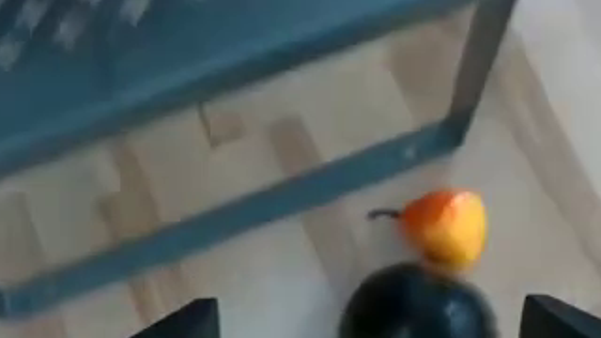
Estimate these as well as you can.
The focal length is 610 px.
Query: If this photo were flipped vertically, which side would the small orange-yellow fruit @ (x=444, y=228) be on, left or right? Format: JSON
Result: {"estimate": "right"}
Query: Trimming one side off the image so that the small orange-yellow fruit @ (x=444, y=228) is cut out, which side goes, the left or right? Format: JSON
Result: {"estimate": "right"}
